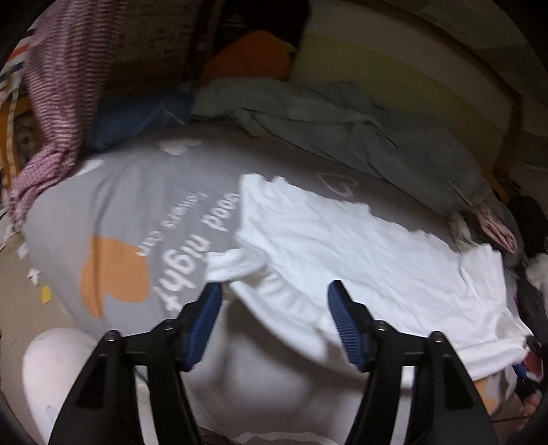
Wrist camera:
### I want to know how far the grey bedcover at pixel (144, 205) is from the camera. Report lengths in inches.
The grey bedcover at pixel (144, 205) sits about 11 inches away.

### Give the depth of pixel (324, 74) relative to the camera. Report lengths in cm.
Looks like 87 centimeters.

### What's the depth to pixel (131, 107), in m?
Roughly 0.44 meters from the viewpoint.

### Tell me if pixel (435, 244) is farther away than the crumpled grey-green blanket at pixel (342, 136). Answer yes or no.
no

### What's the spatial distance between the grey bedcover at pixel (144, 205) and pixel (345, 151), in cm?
58 centimeters or so.

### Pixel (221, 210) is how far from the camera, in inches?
12 inches from the camera.

